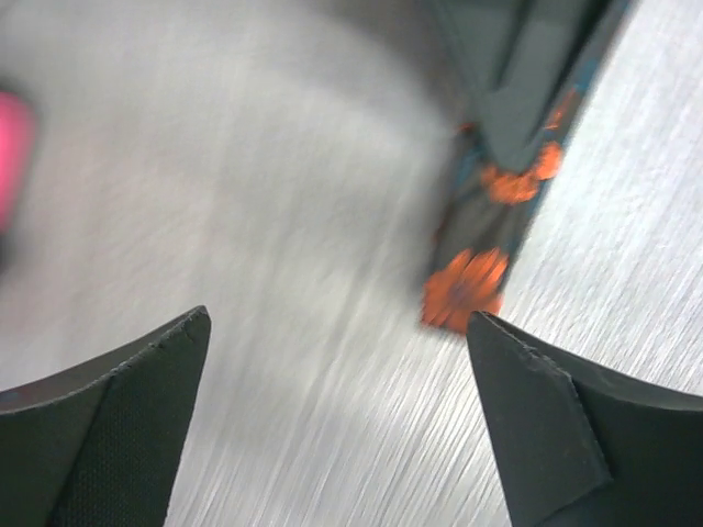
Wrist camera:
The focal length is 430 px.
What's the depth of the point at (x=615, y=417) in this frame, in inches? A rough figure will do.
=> Close to 3 inches.
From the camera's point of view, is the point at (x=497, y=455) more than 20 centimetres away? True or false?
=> false
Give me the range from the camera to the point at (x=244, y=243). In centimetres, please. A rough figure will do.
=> 24 centimetres or so.
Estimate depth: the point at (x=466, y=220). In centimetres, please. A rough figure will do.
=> Depth: 17 centimetres.
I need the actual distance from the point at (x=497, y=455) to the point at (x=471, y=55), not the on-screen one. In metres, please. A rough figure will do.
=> About 0.13 metres, straight-line.
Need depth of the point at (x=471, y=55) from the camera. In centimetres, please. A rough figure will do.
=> The depth is 15 centimetres.
